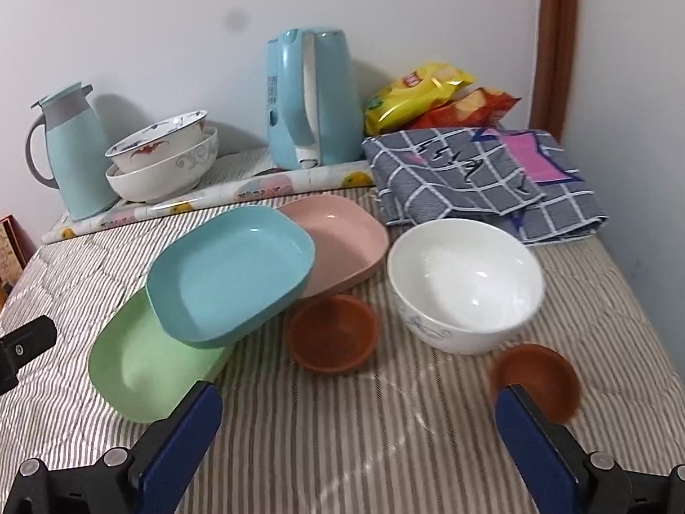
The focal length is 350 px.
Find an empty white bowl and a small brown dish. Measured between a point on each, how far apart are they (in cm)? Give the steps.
Empty white bowl: at (465, 285), depth ≈ 29.1 cm
Small brown dish: at (332, 335), depth ≈ 28.1 cm
Gap across the image ≈ 12.1 cm
Depth gap = 29.1 - 28.1 = 1.0 cm
Distance = sqrt(gap across the image^2 + depth gap^2) = sqrt(12.1^2 + 1.0^2) = 12.1 cm
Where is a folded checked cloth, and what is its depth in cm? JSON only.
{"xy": [483, 181], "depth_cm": 37.5}
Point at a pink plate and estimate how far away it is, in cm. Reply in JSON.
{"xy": [347, 241], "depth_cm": 37.1}
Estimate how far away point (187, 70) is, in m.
0.455
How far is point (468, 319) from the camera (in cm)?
27.9
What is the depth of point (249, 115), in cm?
53.6
